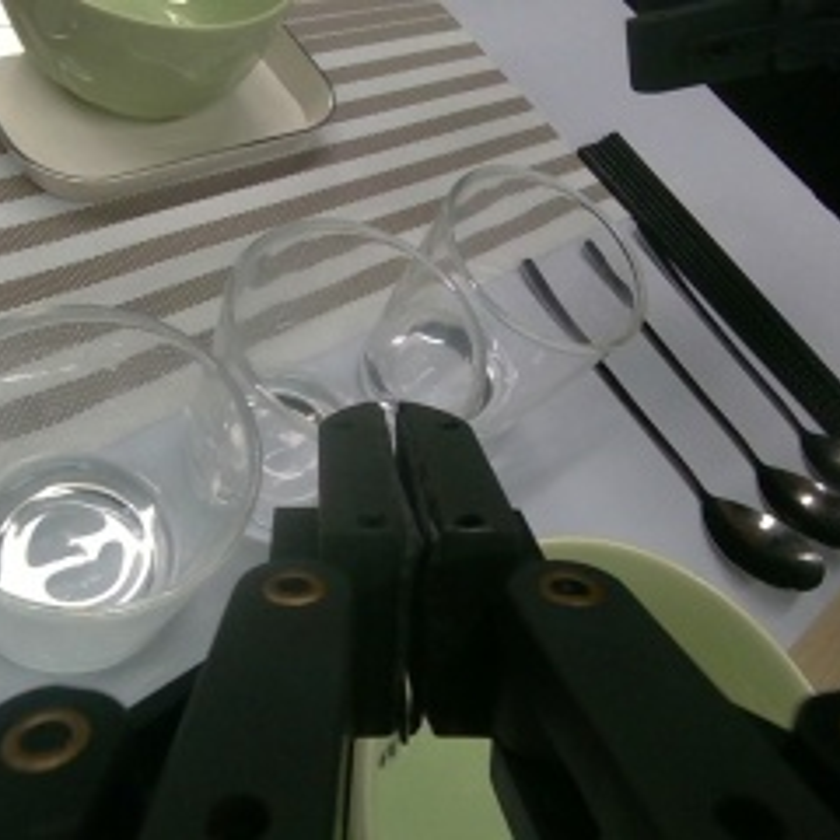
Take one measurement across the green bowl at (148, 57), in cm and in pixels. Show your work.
True span: about 8.9 cm
Edges: (29, 59), (260, 59)
Apparent span = 260 - 29 = 231 px
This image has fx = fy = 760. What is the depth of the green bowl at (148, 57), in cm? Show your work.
Distance = focal length * true span / apparent span = 760 * 8.9 / 231 = 29.3 cm
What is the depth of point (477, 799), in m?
0.21
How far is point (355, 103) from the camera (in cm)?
37.9
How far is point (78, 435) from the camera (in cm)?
24.7
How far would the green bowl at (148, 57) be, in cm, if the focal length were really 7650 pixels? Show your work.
Distance = focal length * true span / apparent span = 7650 * 8.9 / 231 = 294.7 cm
